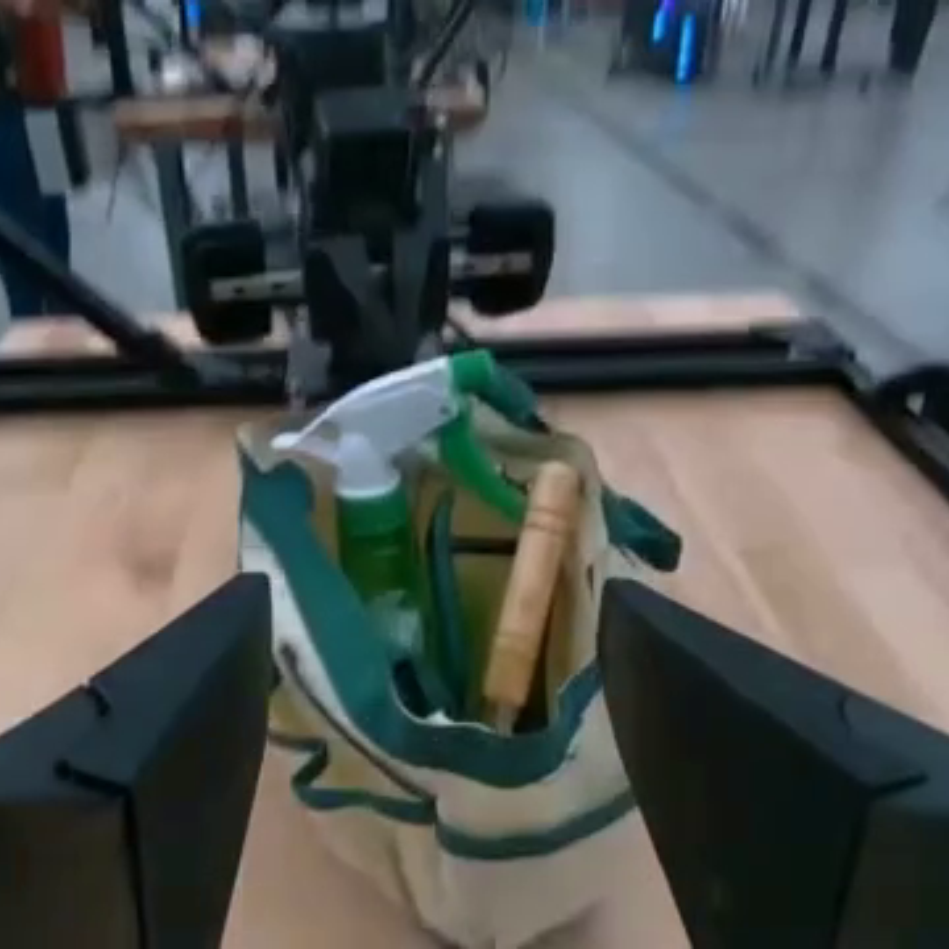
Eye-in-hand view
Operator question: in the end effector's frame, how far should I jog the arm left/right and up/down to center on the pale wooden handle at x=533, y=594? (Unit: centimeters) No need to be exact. right 5 / down 10
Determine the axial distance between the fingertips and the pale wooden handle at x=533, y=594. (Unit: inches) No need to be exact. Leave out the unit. 7
